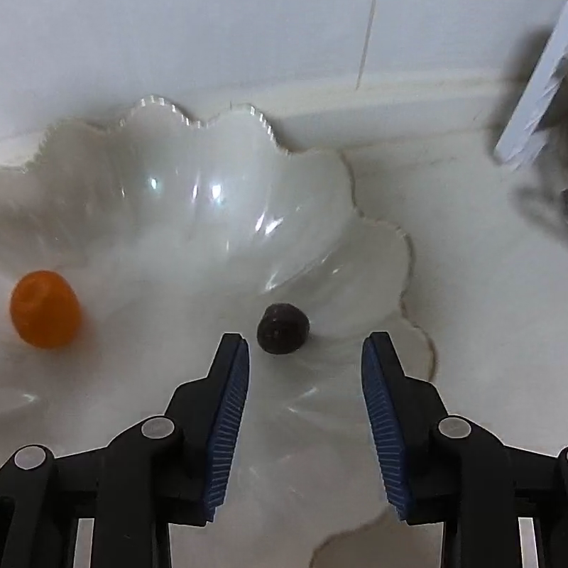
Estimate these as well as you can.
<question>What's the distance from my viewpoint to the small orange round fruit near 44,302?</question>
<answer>It's 21.2 centimetres away.</answer>
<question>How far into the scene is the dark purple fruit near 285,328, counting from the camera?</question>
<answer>It's about 23.0 centimetres away.</answer>
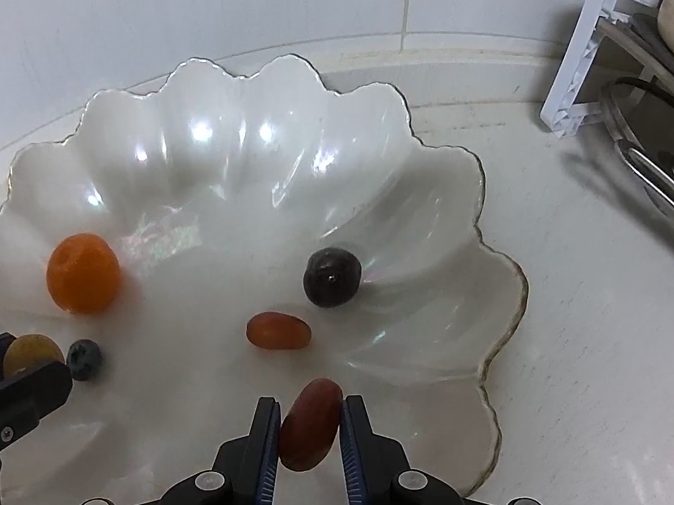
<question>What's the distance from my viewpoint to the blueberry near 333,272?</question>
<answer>It's 17.8 centimetres away.</answer>
